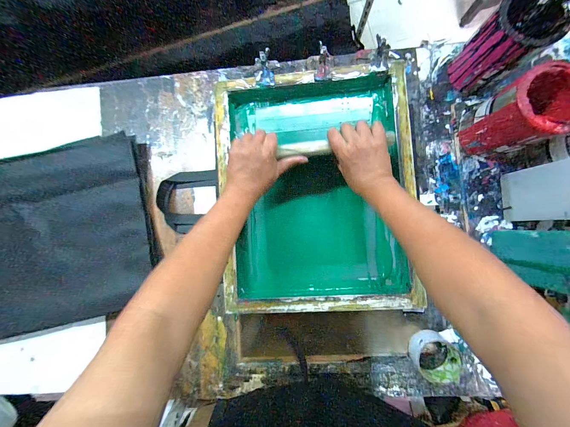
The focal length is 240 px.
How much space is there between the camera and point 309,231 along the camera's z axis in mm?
541

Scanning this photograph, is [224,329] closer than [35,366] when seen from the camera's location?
Yes

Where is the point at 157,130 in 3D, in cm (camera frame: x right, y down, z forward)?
(-31.1, -20.3, 58.2)

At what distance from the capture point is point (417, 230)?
32.8 cm

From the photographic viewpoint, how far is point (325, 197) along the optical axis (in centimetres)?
53.4

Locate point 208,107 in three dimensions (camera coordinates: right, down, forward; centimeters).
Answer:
(-18.2, -25.3, 57.0)

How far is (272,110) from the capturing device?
1.801 feet

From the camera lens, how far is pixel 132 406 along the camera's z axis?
0.719ft

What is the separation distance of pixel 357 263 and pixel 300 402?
1.013ft

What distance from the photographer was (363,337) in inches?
20.55

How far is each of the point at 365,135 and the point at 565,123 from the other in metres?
0.28

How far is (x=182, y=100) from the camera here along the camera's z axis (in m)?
0.57

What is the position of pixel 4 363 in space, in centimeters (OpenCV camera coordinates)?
(-86.6, 46.5, 74.0)

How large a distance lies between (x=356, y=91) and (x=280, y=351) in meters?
0.60

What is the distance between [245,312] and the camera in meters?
0.50

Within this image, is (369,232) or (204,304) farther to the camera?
(369,232)

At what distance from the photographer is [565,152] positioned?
40.6cm

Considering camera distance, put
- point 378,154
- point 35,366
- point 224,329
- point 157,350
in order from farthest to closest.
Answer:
1. point 35,366
2. point 224,329
3. point 378,154
4. point 157,350

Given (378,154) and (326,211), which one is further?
(326,211)

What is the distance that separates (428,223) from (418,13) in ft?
5.56

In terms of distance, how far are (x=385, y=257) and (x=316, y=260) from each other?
146mm

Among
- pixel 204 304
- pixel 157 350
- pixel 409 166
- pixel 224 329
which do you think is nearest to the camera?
pixel 157 350

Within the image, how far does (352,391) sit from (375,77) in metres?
0.66
